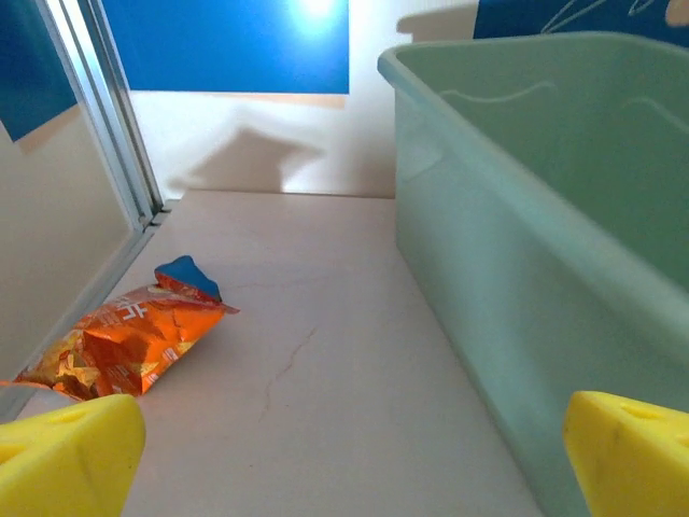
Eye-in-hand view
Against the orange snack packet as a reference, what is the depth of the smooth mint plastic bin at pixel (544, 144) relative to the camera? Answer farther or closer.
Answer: Farther.
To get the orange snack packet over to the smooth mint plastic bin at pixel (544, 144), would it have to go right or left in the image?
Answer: Right.
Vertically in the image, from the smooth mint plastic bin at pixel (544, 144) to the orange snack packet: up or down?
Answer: Down.
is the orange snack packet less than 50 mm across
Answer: No.
